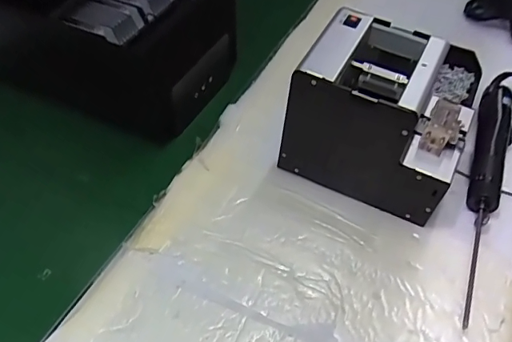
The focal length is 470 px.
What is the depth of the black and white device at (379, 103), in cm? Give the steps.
Opposite edges: (290, 77), (464, 146)
True size ≈ 20.3 cm
Size in pixels = sqrt((464 - 290)^2 + (146 - 77)^2) = 187 px
Distance from the camera = focal length * true size / size in pixels = 470 * 20.3 / 187 = 51.0 cm
